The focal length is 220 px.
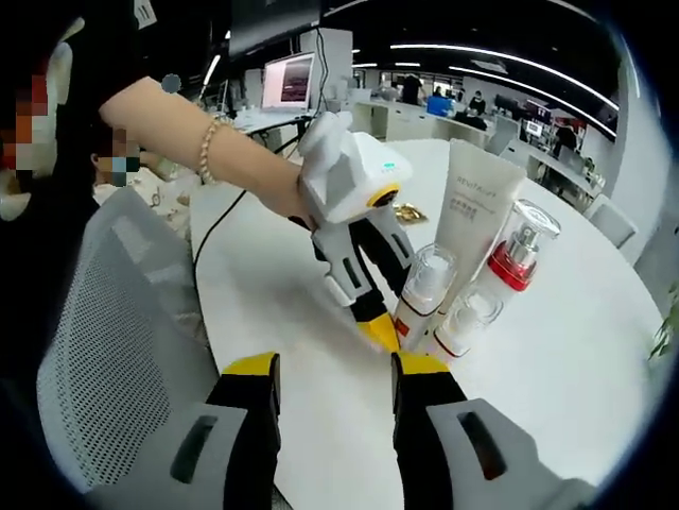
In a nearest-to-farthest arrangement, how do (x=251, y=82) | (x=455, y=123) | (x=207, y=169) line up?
(x=207, y=169), (x=455, y=123), (x=251, y=82)

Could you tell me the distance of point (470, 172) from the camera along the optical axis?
0.131m

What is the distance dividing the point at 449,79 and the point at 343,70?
264.3 centimetres

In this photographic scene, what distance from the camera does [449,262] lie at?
0.443 feet

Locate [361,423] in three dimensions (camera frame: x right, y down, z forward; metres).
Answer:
(0.022, 0.148, 0.158)

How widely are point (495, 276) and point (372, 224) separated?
0.381ft

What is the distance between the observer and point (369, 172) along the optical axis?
0.133 meters

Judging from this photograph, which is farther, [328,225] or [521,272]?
[328,225]

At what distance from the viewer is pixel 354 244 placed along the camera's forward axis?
192 mm

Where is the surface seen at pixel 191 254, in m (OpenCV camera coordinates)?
(-0.259, -0.003, 0.344)

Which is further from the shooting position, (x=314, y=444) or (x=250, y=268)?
(x=250, y=268)

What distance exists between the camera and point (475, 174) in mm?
129

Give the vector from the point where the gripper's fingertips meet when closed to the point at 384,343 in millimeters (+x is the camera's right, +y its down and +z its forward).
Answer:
(30, 19, 51)

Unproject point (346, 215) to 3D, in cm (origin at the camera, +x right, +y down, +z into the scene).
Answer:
(0.8, -2.9, 16.0)

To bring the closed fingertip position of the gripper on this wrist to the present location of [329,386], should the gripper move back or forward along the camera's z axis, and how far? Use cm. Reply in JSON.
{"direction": "forward", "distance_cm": 5.9}

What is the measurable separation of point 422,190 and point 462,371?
0.412 metres

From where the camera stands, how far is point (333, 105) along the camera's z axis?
11.021 ft

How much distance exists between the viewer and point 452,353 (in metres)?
0.125

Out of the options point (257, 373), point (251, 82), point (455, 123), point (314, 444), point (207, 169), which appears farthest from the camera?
point (251, 82)

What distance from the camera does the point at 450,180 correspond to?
5.81 inches

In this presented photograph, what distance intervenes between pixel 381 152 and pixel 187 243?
1.259ft

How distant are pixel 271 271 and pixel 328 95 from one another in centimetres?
431.0

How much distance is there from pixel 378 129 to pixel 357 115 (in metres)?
0.464

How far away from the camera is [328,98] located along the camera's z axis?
3411 millimetres

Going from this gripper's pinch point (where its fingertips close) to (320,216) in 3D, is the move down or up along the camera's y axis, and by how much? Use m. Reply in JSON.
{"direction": "up", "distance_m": 0.086}

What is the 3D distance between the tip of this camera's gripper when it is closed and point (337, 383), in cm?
9.0

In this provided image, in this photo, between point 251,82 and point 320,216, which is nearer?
point 320,216
